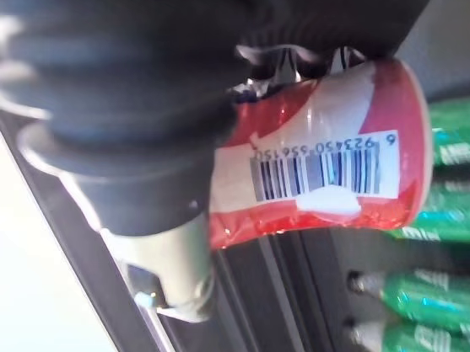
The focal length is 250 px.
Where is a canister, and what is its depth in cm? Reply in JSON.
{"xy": [337, 163], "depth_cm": 9.1}
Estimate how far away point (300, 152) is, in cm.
9.3
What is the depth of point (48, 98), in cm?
4.4
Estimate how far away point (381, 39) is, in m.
0.077
